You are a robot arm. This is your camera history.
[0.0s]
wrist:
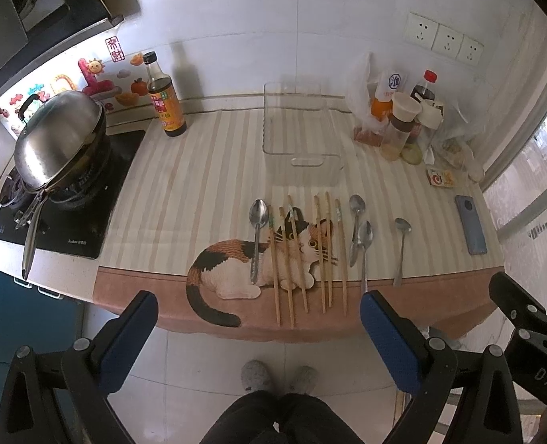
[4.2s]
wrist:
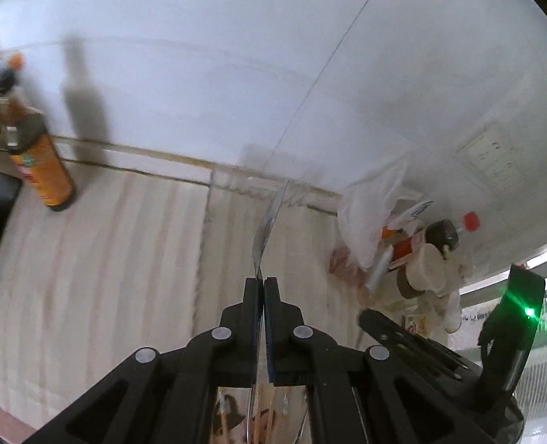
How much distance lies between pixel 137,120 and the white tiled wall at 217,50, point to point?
16.0 centimeters
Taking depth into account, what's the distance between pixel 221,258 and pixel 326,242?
19.7 centimeters
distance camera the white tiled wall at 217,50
20.0 centimeters
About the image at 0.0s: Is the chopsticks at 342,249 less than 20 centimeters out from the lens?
no
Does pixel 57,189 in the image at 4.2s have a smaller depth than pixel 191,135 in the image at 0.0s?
yes
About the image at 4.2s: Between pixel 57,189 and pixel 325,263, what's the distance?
45.6 centimeters
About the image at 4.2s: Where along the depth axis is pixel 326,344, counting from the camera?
7.1 centimeters
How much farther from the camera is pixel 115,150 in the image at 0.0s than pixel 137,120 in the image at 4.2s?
30.4 centimeters
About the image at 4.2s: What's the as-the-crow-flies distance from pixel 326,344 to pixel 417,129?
32.4 centimeters
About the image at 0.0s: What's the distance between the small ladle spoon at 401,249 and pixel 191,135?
58.0 centimeters
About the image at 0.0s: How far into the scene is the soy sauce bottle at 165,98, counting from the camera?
48.8 centimeters
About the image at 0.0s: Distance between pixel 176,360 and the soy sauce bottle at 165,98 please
116.2 centimeters
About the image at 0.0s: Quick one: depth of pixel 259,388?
89.9 centimeters
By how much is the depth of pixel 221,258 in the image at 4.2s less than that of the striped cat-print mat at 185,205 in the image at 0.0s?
13.9 centimeters
